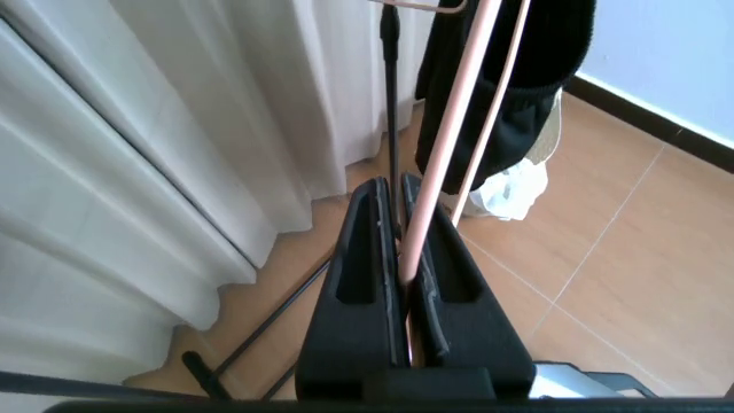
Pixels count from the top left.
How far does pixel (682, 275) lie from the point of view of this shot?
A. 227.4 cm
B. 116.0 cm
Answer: B.
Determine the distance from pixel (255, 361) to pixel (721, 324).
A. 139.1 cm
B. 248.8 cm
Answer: A.
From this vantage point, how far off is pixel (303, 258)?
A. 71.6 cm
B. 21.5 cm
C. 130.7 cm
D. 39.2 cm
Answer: C.
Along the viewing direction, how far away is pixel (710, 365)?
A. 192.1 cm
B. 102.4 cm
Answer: B.
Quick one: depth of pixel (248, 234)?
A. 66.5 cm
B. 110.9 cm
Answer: B.
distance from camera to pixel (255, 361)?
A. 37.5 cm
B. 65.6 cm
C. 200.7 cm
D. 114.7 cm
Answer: D.
